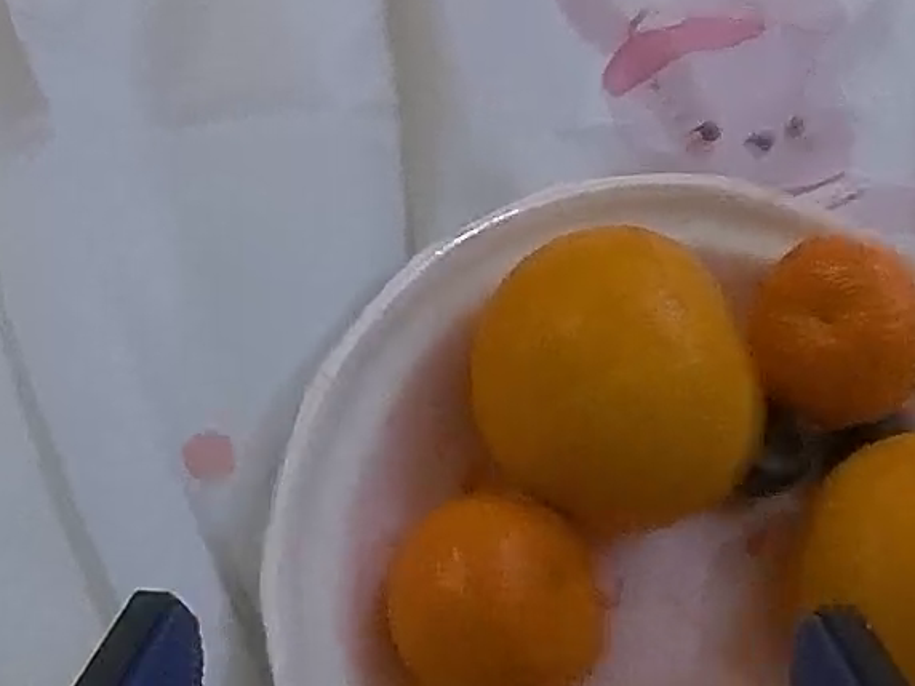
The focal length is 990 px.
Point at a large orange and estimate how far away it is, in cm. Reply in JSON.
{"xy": [615, 397], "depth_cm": 17.6}
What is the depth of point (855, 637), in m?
0.104
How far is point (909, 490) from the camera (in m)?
0.185
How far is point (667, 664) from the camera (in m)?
0.206
